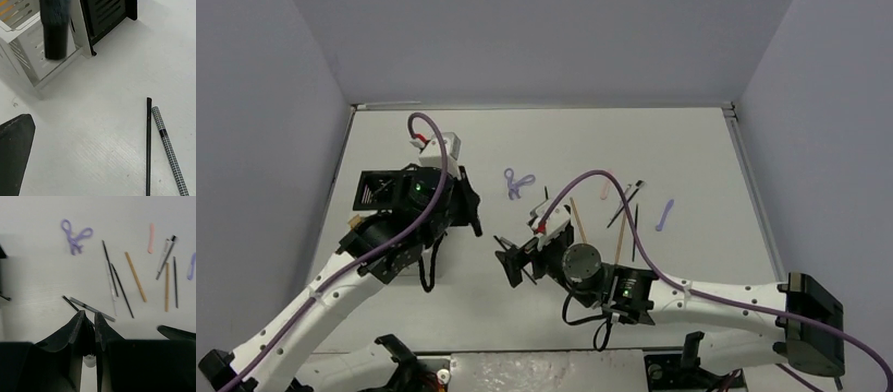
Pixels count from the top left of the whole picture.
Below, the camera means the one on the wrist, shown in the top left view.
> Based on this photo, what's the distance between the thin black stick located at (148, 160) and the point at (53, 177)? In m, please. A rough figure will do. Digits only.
0.12
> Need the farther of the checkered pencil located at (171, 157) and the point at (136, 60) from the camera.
point at (136, 60)
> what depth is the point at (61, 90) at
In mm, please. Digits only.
416
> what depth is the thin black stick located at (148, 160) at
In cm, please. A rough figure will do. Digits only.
35
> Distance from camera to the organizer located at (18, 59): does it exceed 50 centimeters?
No
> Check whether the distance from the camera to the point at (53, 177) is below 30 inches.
Yes
